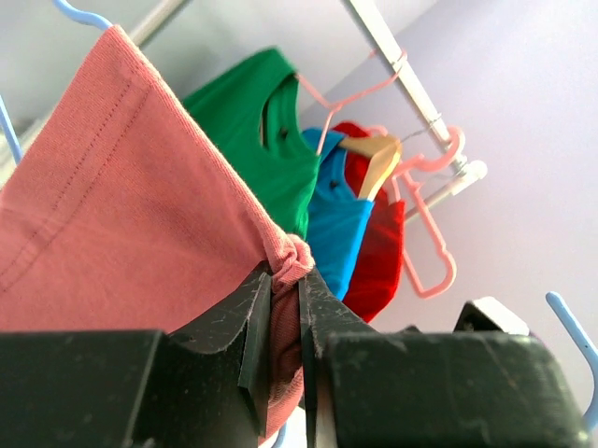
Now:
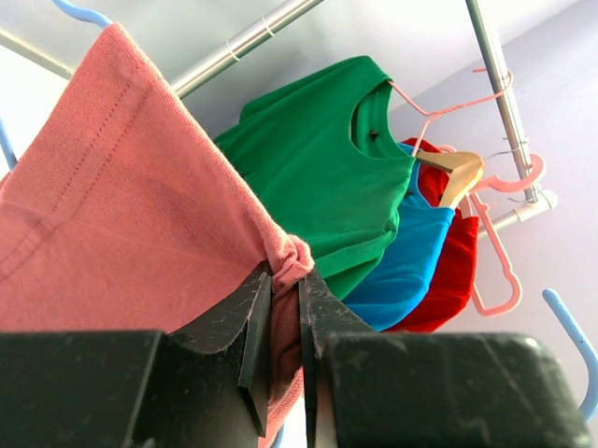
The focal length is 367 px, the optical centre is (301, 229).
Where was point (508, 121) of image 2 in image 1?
[414, 102]
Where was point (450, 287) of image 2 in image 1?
[379, 279]
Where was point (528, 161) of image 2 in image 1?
[445, 137]
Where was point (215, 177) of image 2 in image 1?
moved
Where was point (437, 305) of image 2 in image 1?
[367, 299]
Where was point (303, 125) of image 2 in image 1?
[219, 129]
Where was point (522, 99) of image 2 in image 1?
[449, 66]
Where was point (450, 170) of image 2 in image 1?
[370, 156]
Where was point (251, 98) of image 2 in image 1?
hidden
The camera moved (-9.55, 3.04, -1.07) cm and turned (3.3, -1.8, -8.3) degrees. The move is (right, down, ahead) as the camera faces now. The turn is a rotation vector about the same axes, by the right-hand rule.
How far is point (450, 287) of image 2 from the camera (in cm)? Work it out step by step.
Match in image 1: (379, 279)
Lens distortion: small
With the camera's turn undone = (379, 279) rotated by (-3.3, 1.8, 8.3) degrees = (382, 313)
Disparity in x = 382 - 450 = -68 px
Pixels from centre = 382 - 301 = 81 px
Depth = (focal length * move right - pixels from centre * move ahead) / disparity = (367 * (-9.55) - 81 * (-1.07)) / (-68) = (-3504.85 - (-86.67)) / (-68) = -3418.18 / (-68) = 50.3 cm
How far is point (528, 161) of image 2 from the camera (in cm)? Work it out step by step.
Match in image 1: (445, 137)
Lens distortion: small
With the camera's turn undone = (445, 137) rotated by (-3.3, 1.8, 8.3) degrees = (467, 181)
Disparity in x = 467 - 528 = -61 px
Pixels from centre = 467 - 301 = 166 px
Depth = (focal length * move right - pixels from centre * move ahead) / disparity = (367 * (-9.55) - 166 * (-1.07)) / (-61) = (-3504.85 - (-177.62)) / (-61) = -3327.23 / (-61) = 54.5 cm
